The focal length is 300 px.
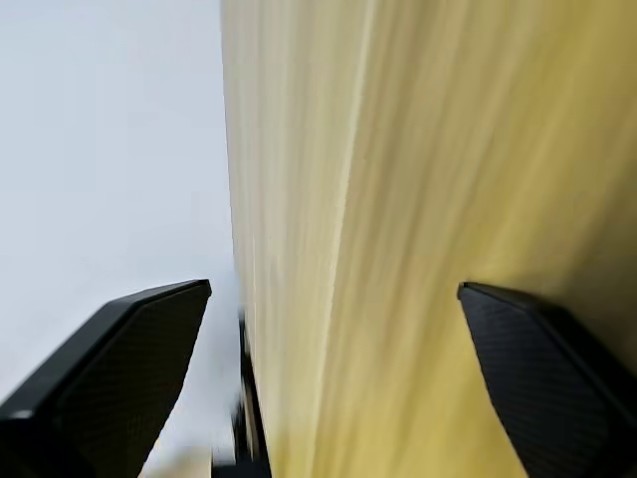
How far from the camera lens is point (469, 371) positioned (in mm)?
104

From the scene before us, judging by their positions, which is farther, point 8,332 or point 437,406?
point 8,332

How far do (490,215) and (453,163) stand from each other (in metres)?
0.022

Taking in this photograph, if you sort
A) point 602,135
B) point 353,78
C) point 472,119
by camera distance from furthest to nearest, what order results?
1. point 353,78
2. point 472,119
3. point 602,135

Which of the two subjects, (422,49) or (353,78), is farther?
(353,78)

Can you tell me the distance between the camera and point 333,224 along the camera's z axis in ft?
0.618

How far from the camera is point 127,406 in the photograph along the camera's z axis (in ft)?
0.197

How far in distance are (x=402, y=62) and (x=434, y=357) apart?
0.116 m

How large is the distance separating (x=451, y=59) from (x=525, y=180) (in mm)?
48

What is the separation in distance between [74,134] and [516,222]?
0.799 metres

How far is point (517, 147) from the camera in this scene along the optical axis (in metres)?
0.081

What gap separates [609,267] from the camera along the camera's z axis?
0.066 metres

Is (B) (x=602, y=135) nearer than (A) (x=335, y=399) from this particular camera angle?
Yes

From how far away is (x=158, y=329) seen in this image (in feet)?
0.232

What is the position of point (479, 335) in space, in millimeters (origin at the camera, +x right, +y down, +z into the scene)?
(41, 20, 80)

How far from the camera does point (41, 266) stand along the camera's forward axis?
0.672 m

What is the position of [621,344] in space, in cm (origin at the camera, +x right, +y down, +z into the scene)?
(6.4, 1.8, 6.5)

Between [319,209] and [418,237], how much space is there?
0.325 feet

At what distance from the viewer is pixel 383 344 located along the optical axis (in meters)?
0.149

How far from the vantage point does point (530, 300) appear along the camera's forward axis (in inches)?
2.86

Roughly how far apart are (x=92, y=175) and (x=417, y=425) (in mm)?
789

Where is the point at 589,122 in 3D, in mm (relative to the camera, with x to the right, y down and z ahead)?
(58, -30, 66)

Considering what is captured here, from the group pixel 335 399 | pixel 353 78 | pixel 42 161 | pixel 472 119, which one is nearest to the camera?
pixel 472 119
